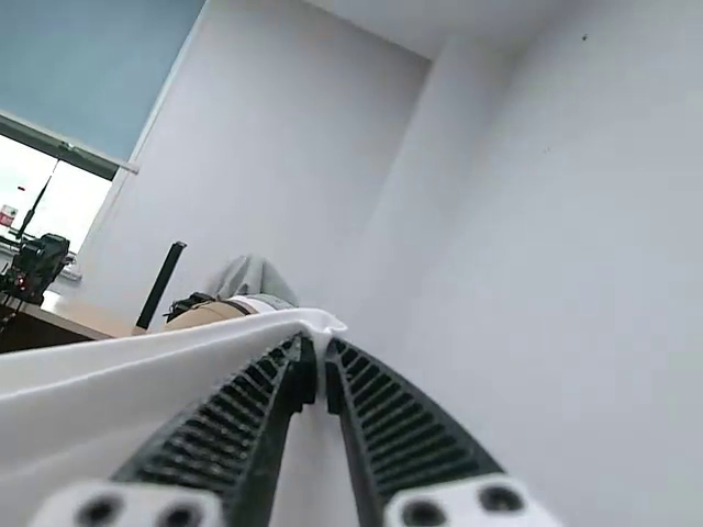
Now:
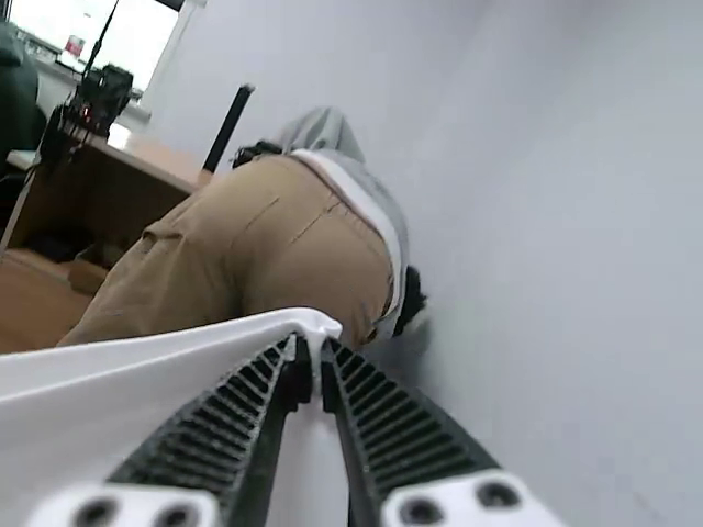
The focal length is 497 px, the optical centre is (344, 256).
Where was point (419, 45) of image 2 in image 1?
[334, 198]
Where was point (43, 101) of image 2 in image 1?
out of view
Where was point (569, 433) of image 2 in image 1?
out of view
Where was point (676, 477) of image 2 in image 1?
out of view
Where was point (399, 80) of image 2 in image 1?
[320, 228]
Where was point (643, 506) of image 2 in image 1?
out of view
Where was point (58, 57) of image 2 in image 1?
out of view
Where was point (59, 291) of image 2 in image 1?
out of view
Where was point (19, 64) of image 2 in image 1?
out of view
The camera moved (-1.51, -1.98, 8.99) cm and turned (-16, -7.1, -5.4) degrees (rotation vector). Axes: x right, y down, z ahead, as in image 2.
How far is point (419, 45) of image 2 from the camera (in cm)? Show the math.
Same point in image 1: (334, 198)
Lens distortion: small
Without the rotation = (334, 198) rotated by (16, 7.1, 5.4) degrees = (411, 50)
Shift in x = 411 − 419 = -8 px, too small to triangulate
Depth by eye ≈ 205.1 cm
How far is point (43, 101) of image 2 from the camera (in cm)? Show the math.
Same point in image 1: out of view, so can't triangulate
Depth by eye ≈ 156.6 cm
